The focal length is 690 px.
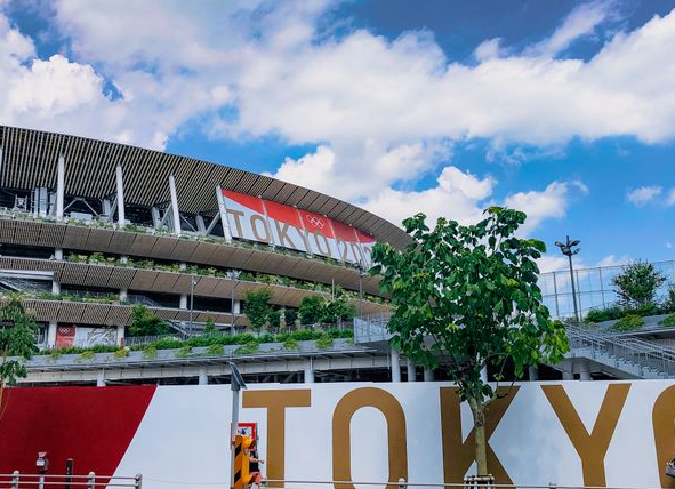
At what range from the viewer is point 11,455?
20686mm

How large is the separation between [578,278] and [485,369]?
3579 cm

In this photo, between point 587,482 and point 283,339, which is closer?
point 587,482

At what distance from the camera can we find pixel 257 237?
65.0 metres

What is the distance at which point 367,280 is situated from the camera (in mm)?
75510

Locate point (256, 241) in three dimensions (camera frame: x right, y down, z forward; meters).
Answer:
(-7.66, -0.26, 64.60)

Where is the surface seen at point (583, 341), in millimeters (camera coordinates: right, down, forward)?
(9309, 3669, 26545)

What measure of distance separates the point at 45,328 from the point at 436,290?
157 ft

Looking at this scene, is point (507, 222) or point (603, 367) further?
point (603, 367)

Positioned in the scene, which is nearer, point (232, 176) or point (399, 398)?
point (399, 398)

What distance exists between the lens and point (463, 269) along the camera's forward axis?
16473 millimetres

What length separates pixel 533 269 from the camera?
1688cm

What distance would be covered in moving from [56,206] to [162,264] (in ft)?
34.5

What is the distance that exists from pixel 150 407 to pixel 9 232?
1646 inches

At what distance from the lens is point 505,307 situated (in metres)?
16.3

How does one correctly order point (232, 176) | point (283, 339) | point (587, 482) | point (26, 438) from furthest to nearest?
point (232, 176), point (283, 339), point (26, 438), point (587, 482)

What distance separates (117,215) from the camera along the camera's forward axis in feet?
214

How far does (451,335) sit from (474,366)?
3.43 feet

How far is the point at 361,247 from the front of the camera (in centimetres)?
7801

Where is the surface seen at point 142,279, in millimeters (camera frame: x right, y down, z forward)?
(-16675, 2977, 58023)

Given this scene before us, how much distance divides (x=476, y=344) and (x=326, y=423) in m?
4.76

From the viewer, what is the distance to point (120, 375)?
44249 millimetres

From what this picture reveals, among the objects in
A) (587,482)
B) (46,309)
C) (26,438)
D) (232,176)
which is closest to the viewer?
(587,482)
